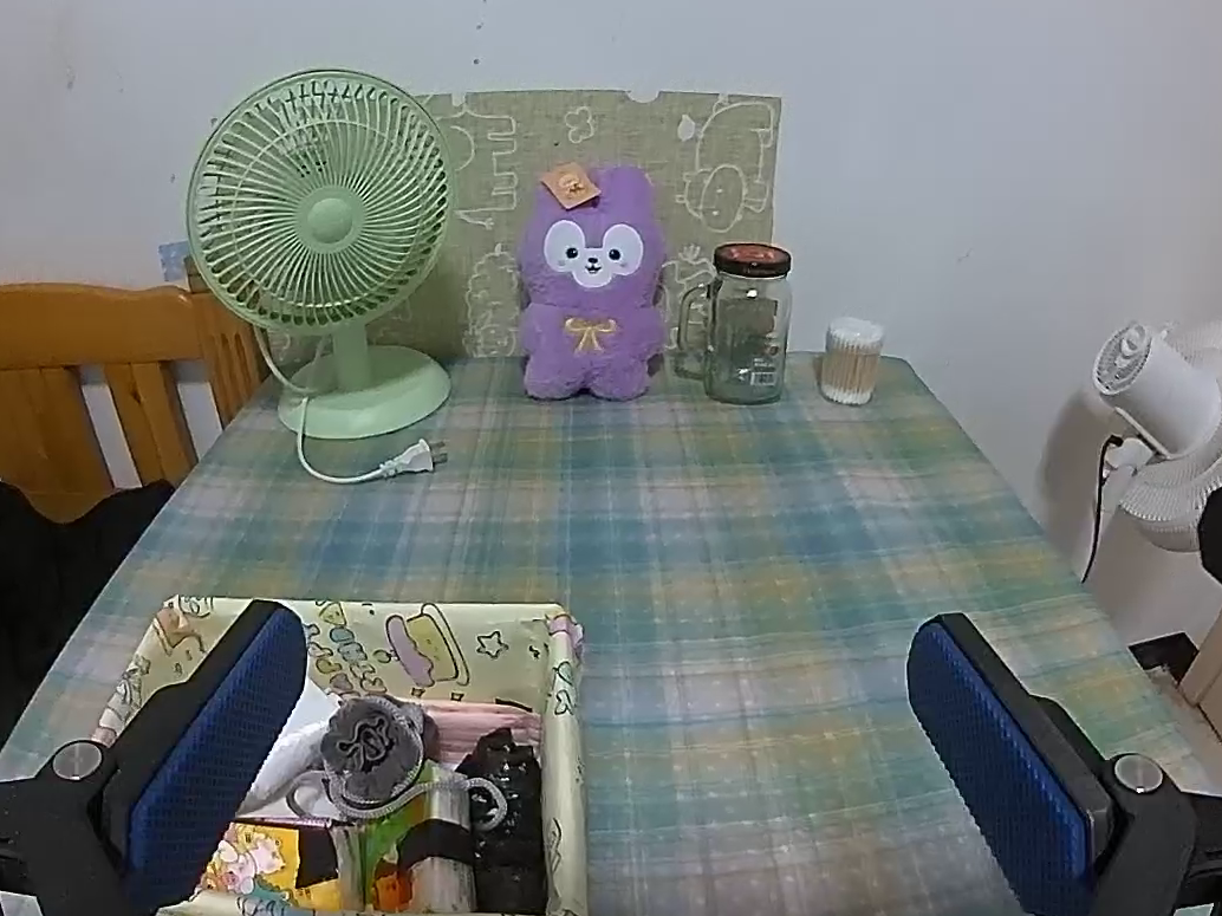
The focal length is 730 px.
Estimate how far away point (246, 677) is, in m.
0.09
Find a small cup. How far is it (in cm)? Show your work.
Position in the image: (853, 344)
Opposite edges: (841, 403), (858, 319)
Span in the image = sqrt((858 - 841)^2 + (403 - 319)^2) = 86 px
True span: about 8.4 cm
Distance from the camera = focal length * true span / span in the image = 730 * 8.4 / 86 = 71.3 cm
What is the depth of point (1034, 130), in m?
0.68
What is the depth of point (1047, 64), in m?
0.64
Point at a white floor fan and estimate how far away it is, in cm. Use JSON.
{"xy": [1208, 402], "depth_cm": 61.3}
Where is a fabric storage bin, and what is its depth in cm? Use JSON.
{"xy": [519, 654], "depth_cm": 31.0}
